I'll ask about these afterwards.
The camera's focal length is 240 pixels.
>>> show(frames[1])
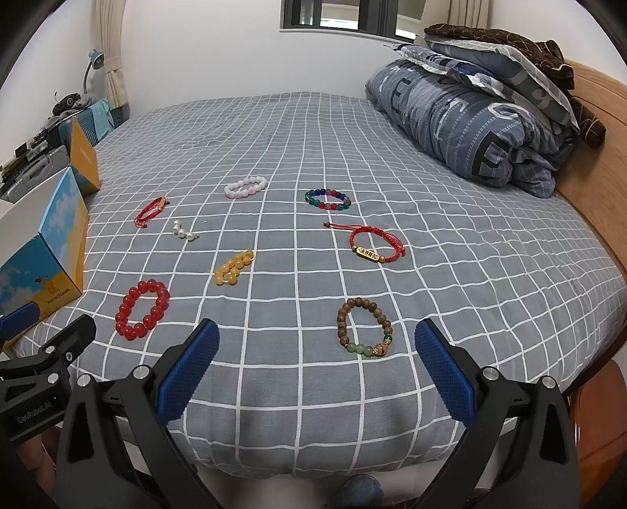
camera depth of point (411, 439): 14.0 centimeters
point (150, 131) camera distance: 78.6 centimeters
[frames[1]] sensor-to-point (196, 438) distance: 12.9 centimeters
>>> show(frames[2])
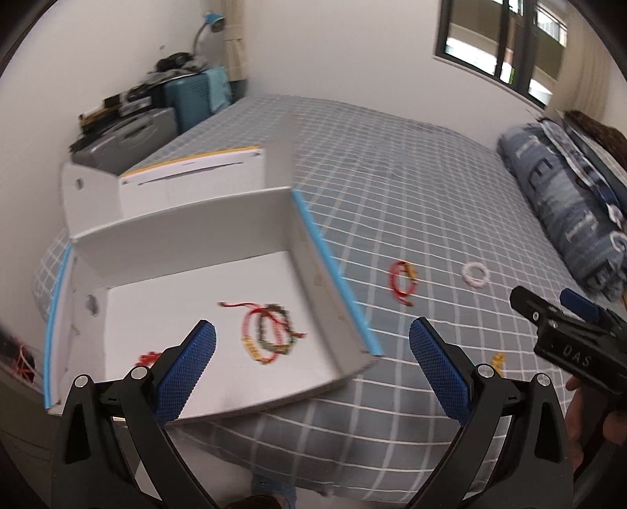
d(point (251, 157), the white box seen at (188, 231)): 27.0 centimeters
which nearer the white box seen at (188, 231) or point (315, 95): The white box seen at (188, 231)
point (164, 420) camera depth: 5.6 centimeters
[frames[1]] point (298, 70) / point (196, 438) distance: 135.6 centimeters
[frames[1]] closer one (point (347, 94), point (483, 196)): Point (483, 196)
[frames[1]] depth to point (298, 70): 95.4 centimeters
